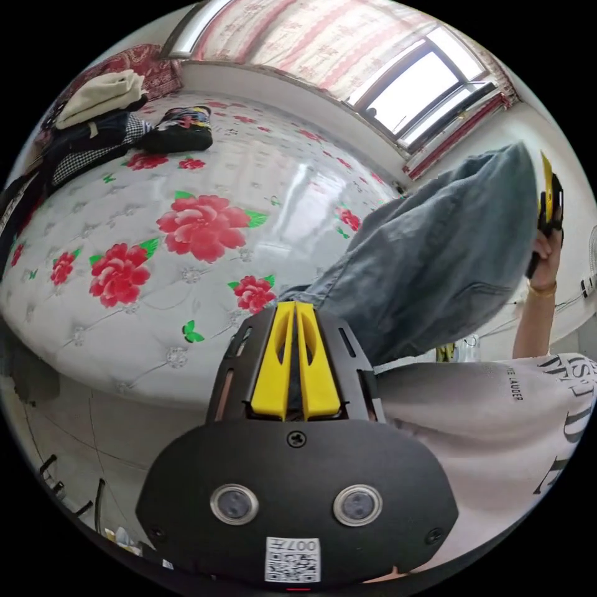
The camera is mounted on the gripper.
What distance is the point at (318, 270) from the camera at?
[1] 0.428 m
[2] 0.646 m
1
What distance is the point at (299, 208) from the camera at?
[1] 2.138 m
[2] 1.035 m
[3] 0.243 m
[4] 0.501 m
4
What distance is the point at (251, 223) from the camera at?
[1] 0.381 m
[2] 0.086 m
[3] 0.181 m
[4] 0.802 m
1
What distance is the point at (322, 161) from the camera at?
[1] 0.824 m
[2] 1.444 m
1
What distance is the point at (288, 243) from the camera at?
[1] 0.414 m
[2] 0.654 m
1
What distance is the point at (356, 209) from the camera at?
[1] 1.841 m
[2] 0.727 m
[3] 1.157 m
2
